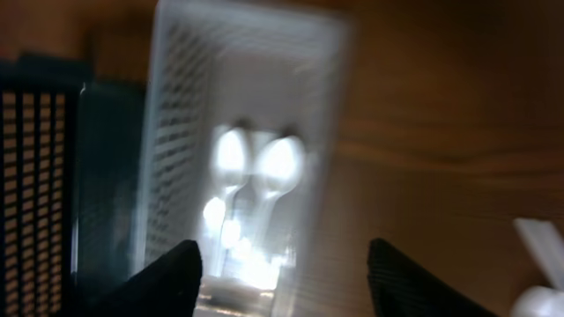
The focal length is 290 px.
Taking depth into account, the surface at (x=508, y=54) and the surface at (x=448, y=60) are 5.2cm apart.
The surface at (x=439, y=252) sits 30.1cm from the camera.
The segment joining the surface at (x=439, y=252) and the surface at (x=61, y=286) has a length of 41.2cm.
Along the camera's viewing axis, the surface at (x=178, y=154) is 25.7cm out.
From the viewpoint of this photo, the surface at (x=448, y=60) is 26.2cm away.
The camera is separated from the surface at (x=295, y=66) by 27.0cm.
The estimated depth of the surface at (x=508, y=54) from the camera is 25.8cm.
